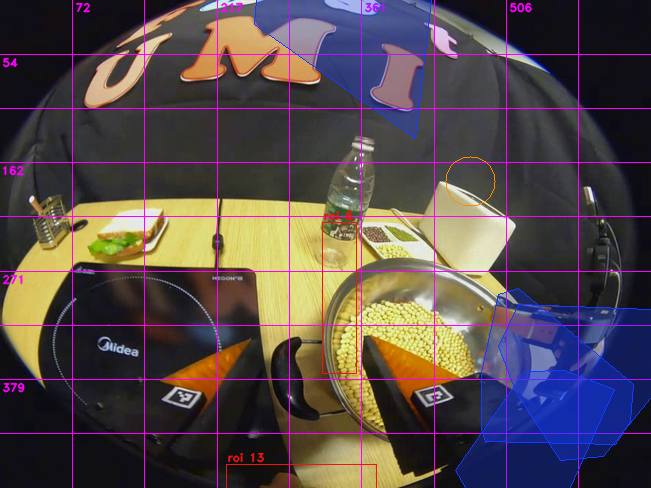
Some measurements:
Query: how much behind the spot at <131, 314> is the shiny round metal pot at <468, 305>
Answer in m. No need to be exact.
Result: About 0.13 m further away.
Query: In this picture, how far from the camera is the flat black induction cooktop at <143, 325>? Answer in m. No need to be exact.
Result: About 0.14 m.
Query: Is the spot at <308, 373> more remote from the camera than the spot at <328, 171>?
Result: No.
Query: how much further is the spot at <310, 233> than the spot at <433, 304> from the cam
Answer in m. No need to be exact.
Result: The spot at <310, 233> sits 0.14 m further back.
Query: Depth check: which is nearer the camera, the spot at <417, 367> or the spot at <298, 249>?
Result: The spot at <417, 367> is nearer the lens.
